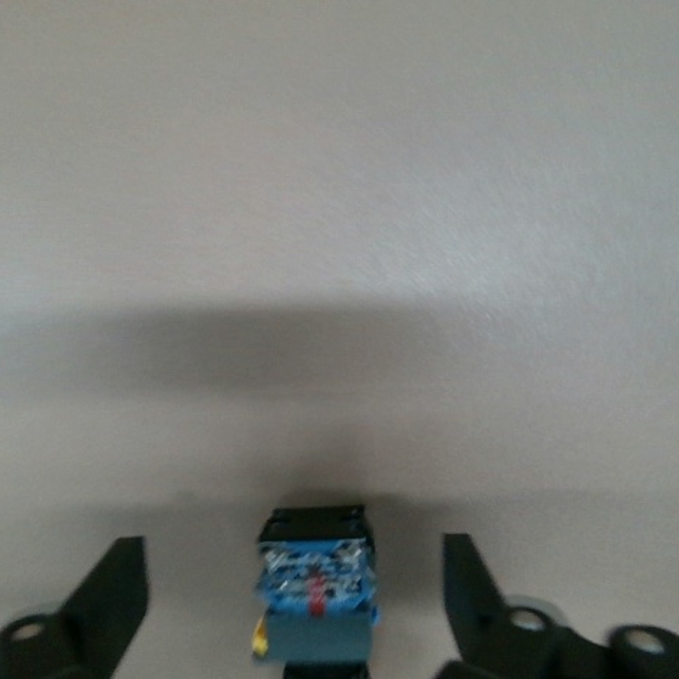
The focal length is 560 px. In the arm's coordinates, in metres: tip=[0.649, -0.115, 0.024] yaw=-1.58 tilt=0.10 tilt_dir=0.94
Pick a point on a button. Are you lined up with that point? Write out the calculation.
Button: pixel (315, 589)
Going straight down, the gripper lands at: (294, 548)
Error right in the image ~ 0.006 m
Error up in the image ~ -0.012 m
Image right, in the arm's axes = (cos(yaw), sin(yaw)) = (cos(-1.58), sin(-1.58)) = (-0.009, -1.000)
Image up, in the arm's axes = (-sin(yaw), cos(yaw)) = (1.000, -0.009)
Move = error right * image right + error up * image up = 0.006 * (-0.009, -1.000) + (-0.012) * (1.000, -0.009) = (-0.012, -0.006) m
Target = tip + move = (0.649, -0.115) + (-0.012, -0.006) = (0.637, -0.121) m
Length of the move = sqrt((-0.012)**2 + (-0.006)**2) = 0.013 m
Lined up (within 0.02 m)? 0.013 < 0.02, so yes
